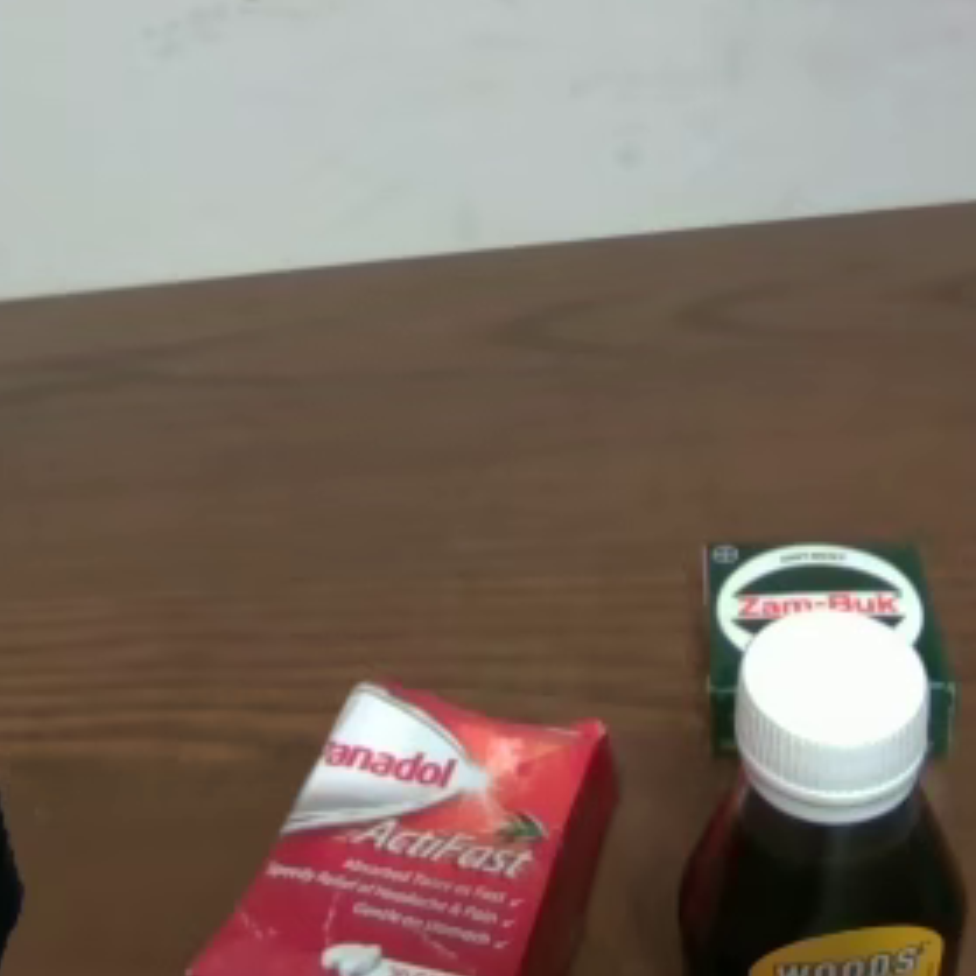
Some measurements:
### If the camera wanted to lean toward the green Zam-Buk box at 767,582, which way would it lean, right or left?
right

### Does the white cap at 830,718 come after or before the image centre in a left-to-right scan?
after

